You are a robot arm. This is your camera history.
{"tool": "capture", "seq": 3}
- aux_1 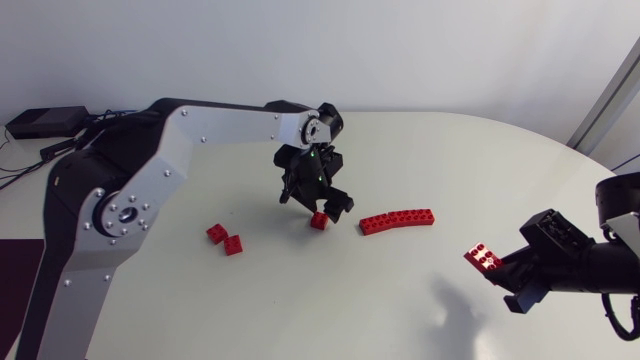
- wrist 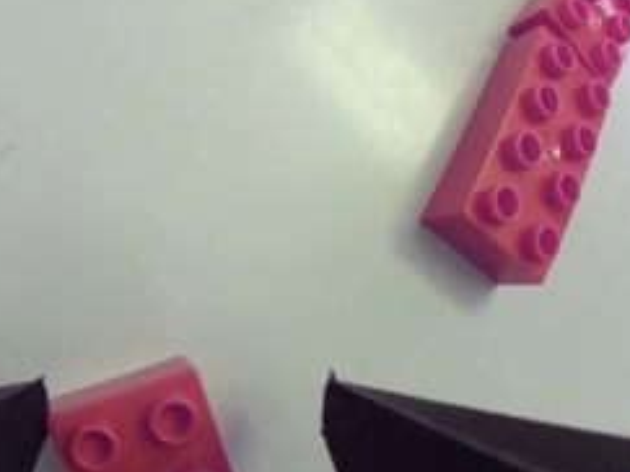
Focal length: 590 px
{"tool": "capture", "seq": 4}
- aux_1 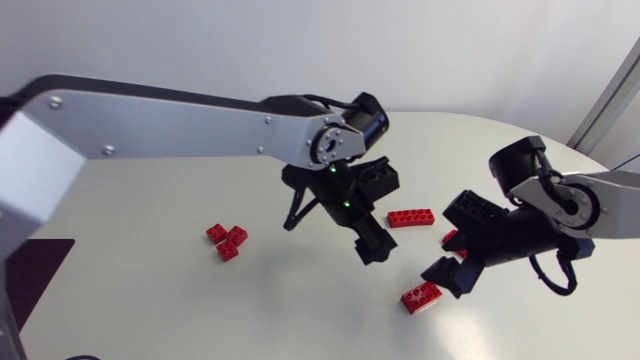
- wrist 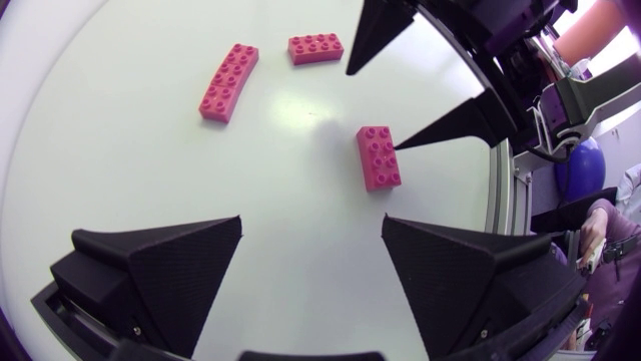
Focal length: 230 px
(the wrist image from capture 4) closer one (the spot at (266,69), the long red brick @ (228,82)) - The long red brick @ (228,82).
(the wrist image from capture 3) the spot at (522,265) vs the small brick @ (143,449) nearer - The small brick @ (143,449).
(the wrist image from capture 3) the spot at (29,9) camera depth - 0.120 meters.
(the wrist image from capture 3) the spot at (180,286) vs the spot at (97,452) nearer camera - The spot at (97,452).
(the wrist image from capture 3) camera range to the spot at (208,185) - 0.132 meters.
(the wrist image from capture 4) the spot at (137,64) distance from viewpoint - 0.233 meters.
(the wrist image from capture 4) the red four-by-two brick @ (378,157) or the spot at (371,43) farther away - The red four-by-two brick @ (378,157).
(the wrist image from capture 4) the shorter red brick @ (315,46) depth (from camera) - 0.243 meters.
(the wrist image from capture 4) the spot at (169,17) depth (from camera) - 0.266 meters.
